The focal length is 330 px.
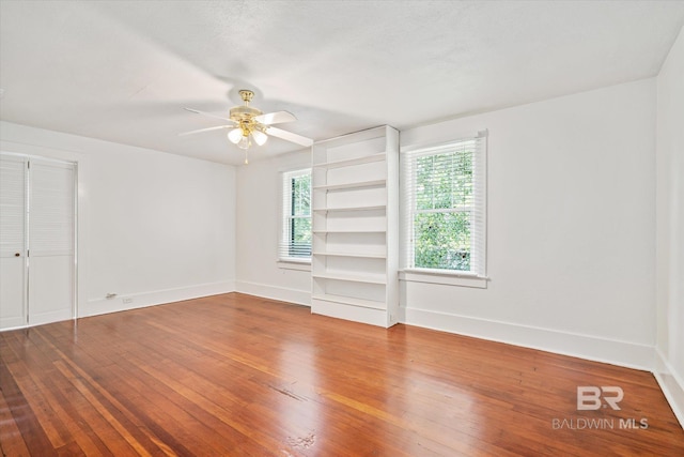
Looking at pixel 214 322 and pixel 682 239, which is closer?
pixel 682 239

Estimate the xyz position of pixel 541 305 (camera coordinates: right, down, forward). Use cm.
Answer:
(213, 82, 350)

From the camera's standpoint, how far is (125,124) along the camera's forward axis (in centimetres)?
431

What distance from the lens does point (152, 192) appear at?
568cm

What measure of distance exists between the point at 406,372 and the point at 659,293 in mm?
2294

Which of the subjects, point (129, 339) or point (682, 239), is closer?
point (682, 239)

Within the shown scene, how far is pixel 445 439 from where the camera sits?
1994 millimetres

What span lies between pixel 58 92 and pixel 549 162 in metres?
5.09

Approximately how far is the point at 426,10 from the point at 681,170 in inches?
84.6

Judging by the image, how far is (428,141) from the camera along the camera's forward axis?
4.30 metres

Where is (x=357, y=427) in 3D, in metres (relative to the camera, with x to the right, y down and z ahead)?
(0.10, 1.28, 2.11)

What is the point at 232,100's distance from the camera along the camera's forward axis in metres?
3.44

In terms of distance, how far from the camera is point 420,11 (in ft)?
6.79

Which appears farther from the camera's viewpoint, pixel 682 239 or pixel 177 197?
pixel 177 197

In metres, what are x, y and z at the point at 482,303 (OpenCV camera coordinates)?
(1.66, 0.88, 3.88)

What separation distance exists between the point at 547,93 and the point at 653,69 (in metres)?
0.78

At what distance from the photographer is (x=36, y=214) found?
4555mm

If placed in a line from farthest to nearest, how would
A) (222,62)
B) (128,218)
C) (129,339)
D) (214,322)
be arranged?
(128,218)
(214,322)
(129,339)
(222,62)

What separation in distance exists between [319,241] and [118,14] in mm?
3749

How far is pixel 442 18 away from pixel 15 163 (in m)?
5.52

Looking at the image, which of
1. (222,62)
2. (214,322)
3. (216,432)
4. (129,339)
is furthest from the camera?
(214,322)

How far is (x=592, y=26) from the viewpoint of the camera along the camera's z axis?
2227mm

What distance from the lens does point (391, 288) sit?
441 cm
